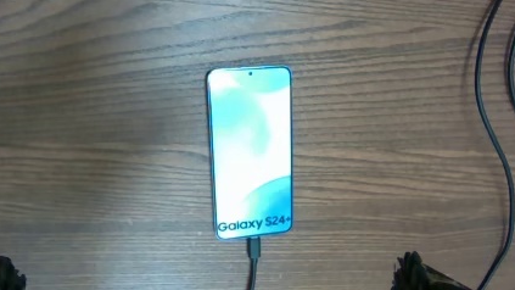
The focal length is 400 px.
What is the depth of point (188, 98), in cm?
34.5
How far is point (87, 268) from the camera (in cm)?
36.1
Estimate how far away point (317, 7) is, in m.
0.349
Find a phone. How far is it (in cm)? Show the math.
Position in the image: (250, 90)
Endpoints: (248, 68), (256, 236)
Size in pixels = sqrt((256 - 248)^2 + (236 - 68)^2) = 168 px
Physical size ≈ 15.6 cm
Depth = focal length * physical size / size in pixels = 400 * 15.6 / 168 = 37.1 cm
